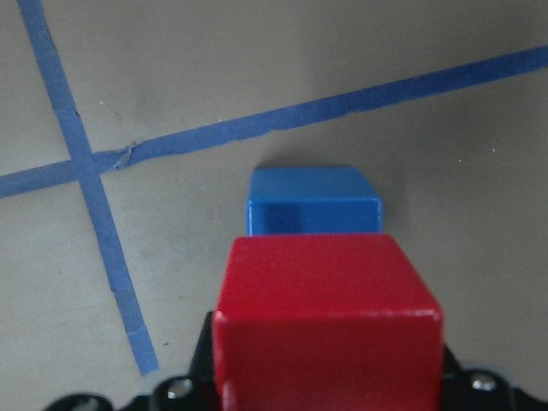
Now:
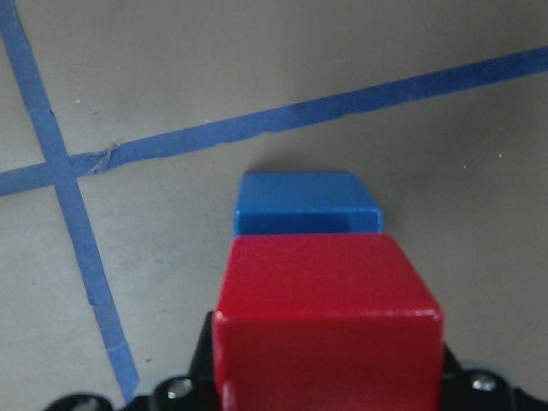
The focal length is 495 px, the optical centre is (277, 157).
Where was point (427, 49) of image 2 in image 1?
[423, 51]
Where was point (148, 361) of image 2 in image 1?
[166, 345]
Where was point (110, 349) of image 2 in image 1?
[130, 334]
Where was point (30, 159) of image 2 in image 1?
[57, 156]
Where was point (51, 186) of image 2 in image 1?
[76, 182]
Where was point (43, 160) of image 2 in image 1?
[68, 157]
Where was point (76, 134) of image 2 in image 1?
[99, 133]
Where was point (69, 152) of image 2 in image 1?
[93, 150]
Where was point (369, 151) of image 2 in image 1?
[371, 147]
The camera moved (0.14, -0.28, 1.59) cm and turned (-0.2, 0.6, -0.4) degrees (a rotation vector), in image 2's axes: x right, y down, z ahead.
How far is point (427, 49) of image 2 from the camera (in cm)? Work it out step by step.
Same point in image 1: (423, 51)
Lens distortion: small
Without the rotation = (423, 51) rotated by (0.2, -0.6, 0.4) degrees = (418, 51)
Disparity in x = 418 - 427 = -9 px, too small to triangulate
Depth ~ 19.8 cm
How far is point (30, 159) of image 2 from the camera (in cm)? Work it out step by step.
Same point in image 1: (57, 156)
Lens distortion: small
Without the rotation = (57, 156) rotated by (0.2, -0.6, 0.4) degrees = (51, 153)
Disparity in x = 51 - 30 = 21 px
Pixels from centre = 51 - 277 = -226 px
Depth = (focal length * move right - pixels from centre * move ahead) / disparity = (495 * 0.14 - (-226) * 1.59) / 21 = (69.3 - (-359.34)) / 21 = 428.64 / 21 = 20.4 cm
